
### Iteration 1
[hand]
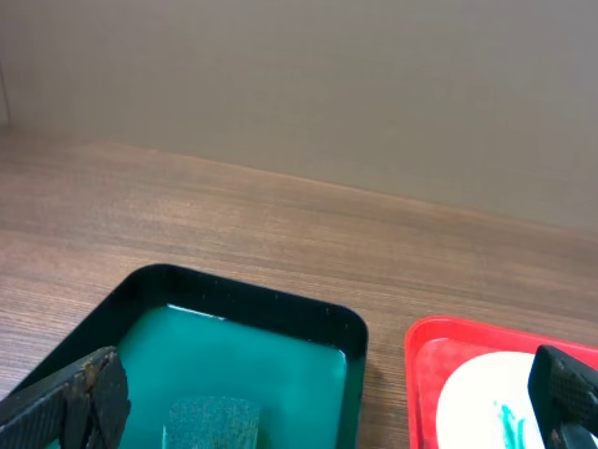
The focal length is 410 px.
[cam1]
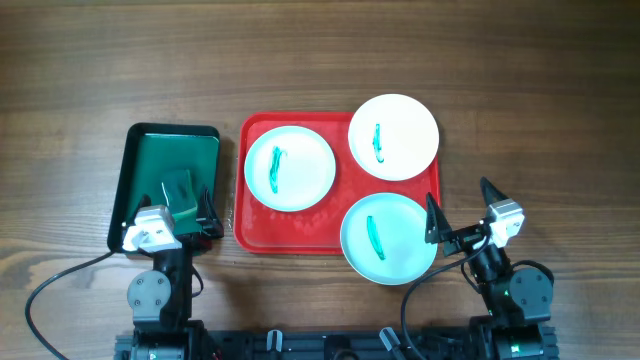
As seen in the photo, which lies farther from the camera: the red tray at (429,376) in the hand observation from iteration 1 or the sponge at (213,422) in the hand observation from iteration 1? red tray
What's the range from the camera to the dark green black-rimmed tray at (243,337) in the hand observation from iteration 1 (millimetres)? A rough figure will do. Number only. 326

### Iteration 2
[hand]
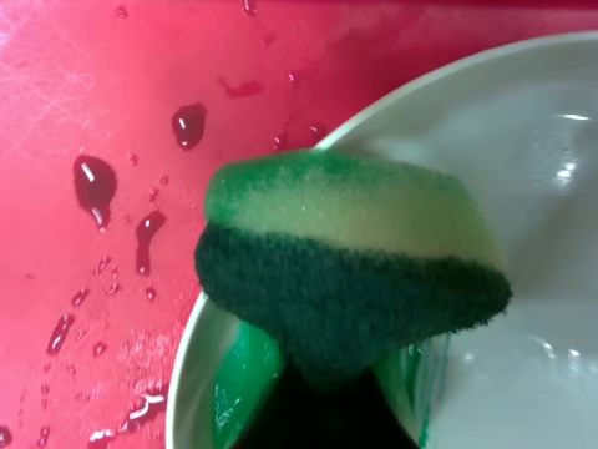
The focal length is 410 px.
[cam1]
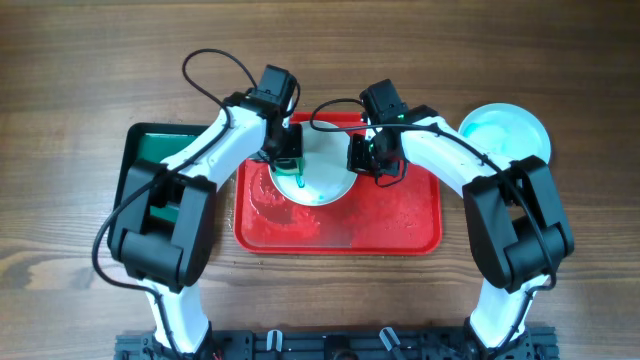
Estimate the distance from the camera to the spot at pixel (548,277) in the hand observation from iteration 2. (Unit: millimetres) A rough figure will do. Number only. 108
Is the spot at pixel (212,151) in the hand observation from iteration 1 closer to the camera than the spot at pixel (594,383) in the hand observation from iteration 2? no
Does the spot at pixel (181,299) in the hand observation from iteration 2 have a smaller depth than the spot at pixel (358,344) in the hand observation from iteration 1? yes
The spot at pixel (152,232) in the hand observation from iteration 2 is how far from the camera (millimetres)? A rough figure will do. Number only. 100
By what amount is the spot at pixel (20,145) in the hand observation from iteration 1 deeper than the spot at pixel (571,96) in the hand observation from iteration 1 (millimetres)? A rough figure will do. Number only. 88
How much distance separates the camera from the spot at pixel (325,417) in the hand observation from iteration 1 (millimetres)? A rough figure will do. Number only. 272
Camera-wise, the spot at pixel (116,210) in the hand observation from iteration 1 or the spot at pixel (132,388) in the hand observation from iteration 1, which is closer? spot at pixel (132,388) in the hand observation from iteration 1
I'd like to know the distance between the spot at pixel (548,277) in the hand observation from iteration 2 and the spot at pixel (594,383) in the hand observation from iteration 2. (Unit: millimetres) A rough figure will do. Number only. 44
